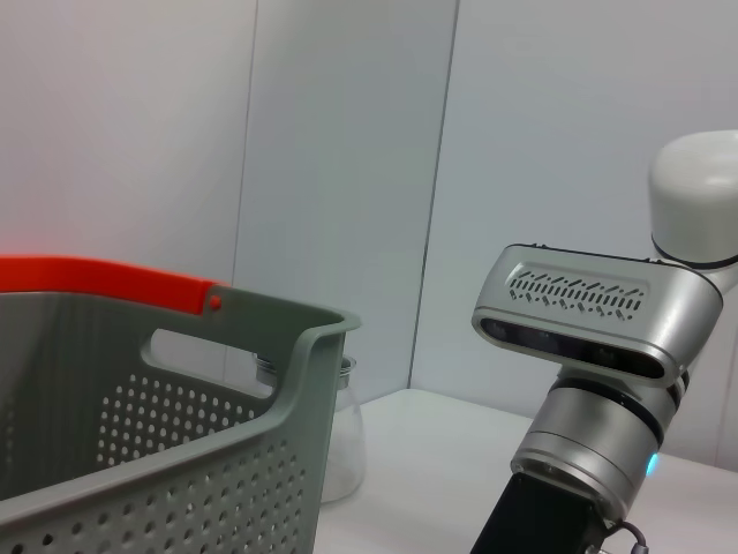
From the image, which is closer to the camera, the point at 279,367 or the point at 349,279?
the point at 279,367

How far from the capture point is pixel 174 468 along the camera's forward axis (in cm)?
25.1

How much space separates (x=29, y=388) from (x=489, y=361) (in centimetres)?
60.9

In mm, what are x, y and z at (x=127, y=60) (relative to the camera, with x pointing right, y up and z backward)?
(-167, 159, -507)

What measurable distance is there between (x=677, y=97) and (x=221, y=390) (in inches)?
25.36

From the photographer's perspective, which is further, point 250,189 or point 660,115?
point 660,115

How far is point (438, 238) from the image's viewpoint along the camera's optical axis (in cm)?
95.8

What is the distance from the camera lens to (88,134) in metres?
0.49

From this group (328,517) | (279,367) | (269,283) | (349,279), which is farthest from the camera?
(349,279)

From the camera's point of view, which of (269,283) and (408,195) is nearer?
(269,283)

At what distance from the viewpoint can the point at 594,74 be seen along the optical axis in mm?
850

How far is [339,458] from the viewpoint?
0.59m

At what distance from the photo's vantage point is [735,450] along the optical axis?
0.81 m

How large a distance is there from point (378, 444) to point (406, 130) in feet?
1.25

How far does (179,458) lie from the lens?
0.25 meters

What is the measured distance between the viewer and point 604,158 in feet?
2.79

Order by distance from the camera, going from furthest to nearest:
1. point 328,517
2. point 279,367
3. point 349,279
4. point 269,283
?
point 349,279, point 269,283, point 328,517, point 279,367

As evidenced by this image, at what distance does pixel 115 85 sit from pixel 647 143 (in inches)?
23.82

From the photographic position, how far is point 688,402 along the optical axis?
2.721ft

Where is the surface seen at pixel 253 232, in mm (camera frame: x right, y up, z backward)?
(-101, 46, -653)

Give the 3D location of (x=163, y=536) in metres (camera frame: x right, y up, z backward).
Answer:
(-0.073, -0.094, -0.261)

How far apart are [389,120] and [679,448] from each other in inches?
20.35
